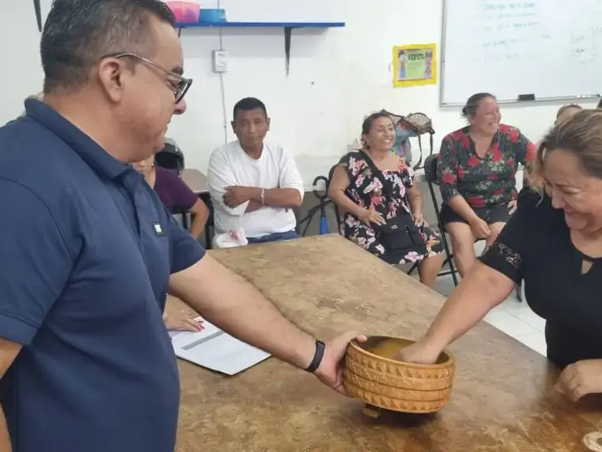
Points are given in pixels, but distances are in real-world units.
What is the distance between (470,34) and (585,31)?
1010 millimetres

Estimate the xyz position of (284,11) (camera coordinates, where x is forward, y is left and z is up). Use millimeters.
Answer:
(4222, 93, 1279)

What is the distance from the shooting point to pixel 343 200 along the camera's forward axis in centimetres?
374

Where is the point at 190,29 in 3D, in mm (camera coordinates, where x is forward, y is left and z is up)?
(4069, 623, 1118)

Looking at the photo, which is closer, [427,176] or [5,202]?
[5,202]

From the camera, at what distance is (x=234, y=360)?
5.41 ft

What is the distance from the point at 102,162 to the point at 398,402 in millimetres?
671

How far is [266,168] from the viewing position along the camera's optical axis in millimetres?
3691

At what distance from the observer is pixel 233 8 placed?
4118 mm

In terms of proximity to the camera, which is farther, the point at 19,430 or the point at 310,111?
the point at 310,111

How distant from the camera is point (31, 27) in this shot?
3830mm

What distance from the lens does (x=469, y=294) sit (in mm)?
1605

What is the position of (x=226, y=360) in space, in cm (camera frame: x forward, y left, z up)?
(165, 17, -31)

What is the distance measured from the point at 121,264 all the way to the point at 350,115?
3720 mm

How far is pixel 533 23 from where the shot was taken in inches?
190

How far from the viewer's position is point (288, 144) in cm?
450

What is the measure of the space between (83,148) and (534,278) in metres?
1.05

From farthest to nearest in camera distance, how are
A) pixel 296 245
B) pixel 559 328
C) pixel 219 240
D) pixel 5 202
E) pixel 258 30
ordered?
1. pixel 258 30
2. pixel 219 240
3. pixel 296 245
4. pixel 559 328
5. pixel 5 202

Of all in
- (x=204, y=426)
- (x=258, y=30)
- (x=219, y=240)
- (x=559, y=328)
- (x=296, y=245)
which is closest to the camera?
(x=204, y=426)

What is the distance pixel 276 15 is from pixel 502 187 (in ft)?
5.49

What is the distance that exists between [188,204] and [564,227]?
7.04 feet

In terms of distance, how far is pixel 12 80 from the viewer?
386cm

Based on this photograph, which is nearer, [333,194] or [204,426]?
[204,426]
